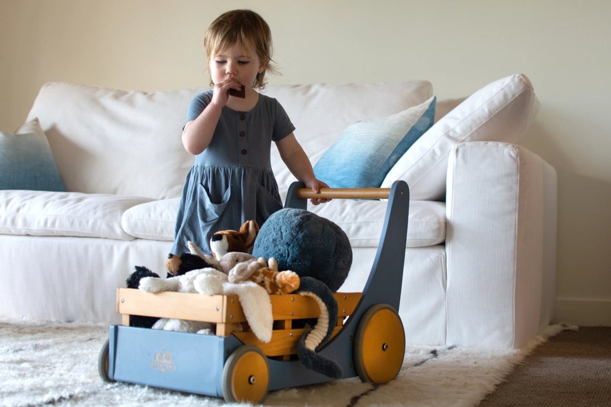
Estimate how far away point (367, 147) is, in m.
3.87
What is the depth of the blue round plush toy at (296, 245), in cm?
284.7
